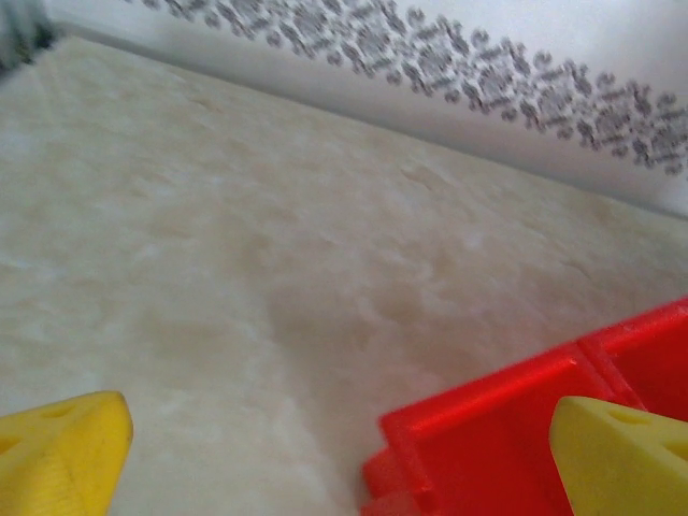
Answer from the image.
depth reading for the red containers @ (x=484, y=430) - 254 millimeters
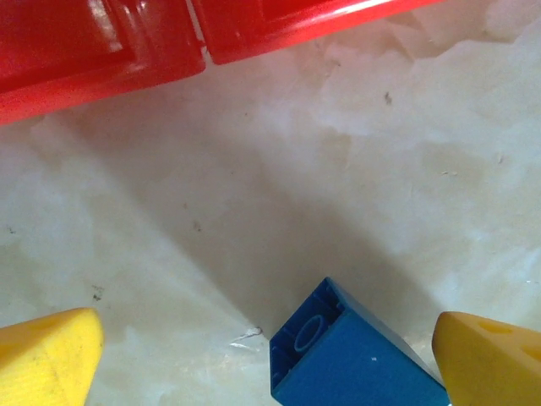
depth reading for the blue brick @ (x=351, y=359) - 87 millimeters
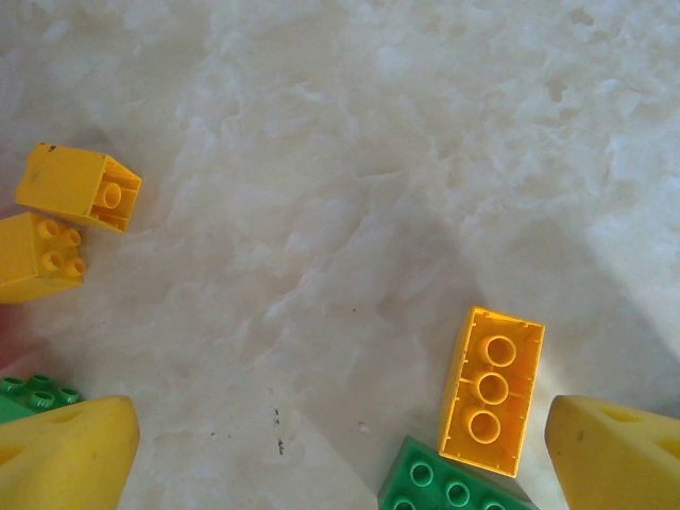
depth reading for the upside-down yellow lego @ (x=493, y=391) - 178 millimeters
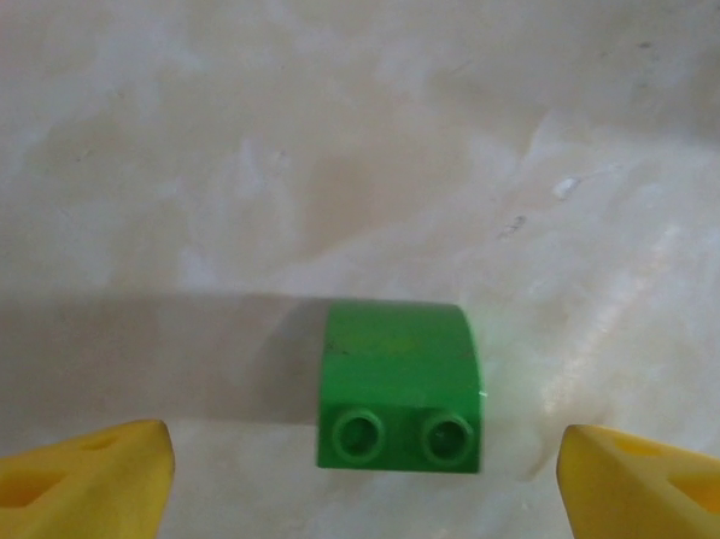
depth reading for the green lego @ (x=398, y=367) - 93 millimeters
